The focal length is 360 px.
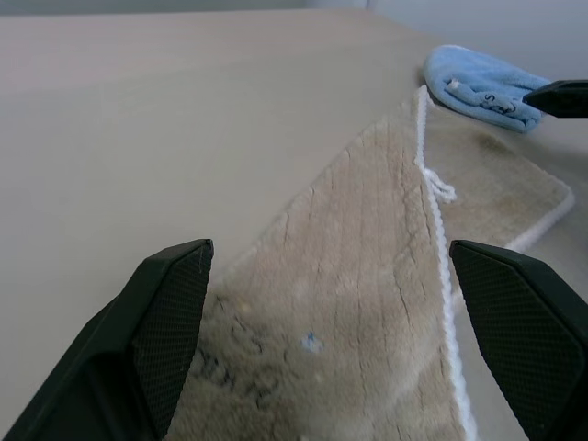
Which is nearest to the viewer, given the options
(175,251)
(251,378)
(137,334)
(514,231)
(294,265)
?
(137,334)

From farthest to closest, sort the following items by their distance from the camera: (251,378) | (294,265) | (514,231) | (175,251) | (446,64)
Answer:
(446,64) → (514,231) → (294,265) → (251,378) → (175,251)

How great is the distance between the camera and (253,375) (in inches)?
6.03

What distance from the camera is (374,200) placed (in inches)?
10.46

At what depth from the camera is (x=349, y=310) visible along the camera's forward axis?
0.19 m

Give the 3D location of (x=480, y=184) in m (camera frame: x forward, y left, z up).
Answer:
(0.323, -0.167, 0.035)

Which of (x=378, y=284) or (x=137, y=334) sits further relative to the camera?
(x=378, y=284)

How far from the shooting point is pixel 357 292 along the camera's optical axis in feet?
0.66

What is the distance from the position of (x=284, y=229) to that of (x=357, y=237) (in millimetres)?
48

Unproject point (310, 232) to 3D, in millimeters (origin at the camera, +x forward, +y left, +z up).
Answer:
(230, -10, -6)

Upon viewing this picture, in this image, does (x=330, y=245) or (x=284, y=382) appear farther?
(x=330, y=245)

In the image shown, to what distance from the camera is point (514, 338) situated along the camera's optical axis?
0.245ft

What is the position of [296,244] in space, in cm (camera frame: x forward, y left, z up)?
(22.1, -0.1, -1.3)

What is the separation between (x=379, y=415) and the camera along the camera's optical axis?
0.15 m

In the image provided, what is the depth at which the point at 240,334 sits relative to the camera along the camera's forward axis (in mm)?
168

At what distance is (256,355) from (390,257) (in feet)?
0.35

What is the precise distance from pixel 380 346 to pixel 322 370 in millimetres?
34

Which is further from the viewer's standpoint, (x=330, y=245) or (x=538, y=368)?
(x=330, y=245)

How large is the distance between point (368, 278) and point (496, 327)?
5.06 inches

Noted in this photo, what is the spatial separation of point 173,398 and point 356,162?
0.26 meters

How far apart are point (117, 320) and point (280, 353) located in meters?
0.12

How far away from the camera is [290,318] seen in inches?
7.15

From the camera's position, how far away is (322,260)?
0.21 metres
